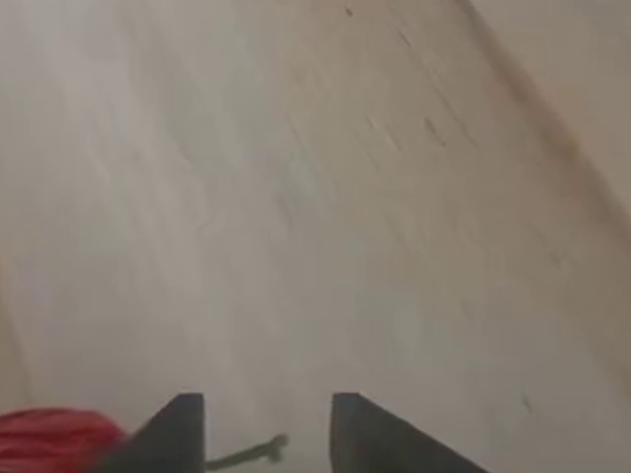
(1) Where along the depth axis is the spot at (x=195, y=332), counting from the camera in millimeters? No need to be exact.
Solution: The spot at (x=195, y=332) sits about 143 millimetres away.
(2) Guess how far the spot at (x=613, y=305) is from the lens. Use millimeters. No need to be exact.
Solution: I'd say 138 millimetres.
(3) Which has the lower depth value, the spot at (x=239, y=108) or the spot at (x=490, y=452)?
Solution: The spot at (x=490, y=452), I think.
